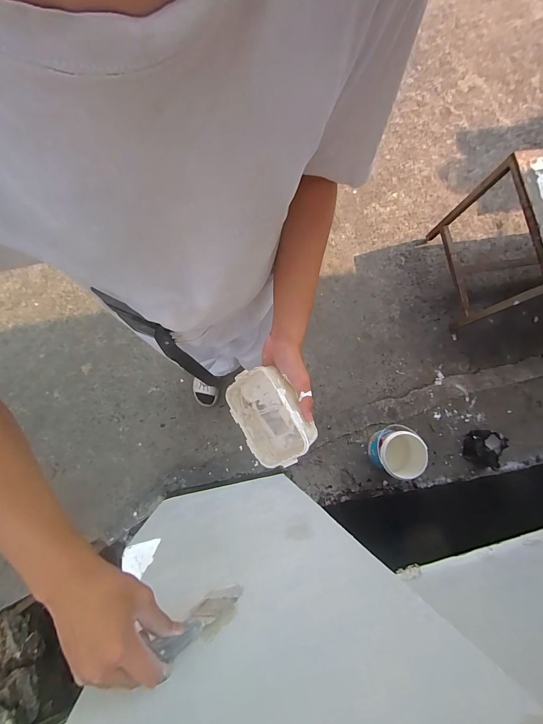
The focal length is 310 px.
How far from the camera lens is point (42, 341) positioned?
150.4 centimetres

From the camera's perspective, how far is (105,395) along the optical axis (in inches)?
57.68

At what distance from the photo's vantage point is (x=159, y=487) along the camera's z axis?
142.5 cm

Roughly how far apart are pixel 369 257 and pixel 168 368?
1149mm

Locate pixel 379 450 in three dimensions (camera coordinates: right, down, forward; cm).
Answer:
(44.6, 36.3, 129.0)

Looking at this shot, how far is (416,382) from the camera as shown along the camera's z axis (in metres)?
1.502

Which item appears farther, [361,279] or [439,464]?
[361,279]

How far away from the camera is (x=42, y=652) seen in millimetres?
1599

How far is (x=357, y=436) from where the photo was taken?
144.3 cm

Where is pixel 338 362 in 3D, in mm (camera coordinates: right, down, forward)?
(330, 1, 1532)

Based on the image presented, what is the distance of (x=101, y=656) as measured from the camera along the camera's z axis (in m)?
0.279

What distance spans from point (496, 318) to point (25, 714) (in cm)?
289.3

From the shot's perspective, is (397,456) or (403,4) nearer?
(403,4)

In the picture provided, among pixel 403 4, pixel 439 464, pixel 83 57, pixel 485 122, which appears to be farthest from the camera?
pixel 485 122

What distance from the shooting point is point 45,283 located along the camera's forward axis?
144.8cm

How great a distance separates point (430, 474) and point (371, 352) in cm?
61.2

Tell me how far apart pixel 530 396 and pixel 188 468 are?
1.676 metres

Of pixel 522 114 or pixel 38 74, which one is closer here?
pixel 38 74

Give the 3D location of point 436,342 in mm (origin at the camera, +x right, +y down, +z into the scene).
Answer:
(813, -95, 1545)

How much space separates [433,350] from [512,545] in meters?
0.878

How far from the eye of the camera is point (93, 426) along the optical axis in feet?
4.768

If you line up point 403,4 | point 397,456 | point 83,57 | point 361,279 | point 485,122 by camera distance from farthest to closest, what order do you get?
point 485,122 → point 361,279 → point 397,456 → point 403,4 → point 83,57
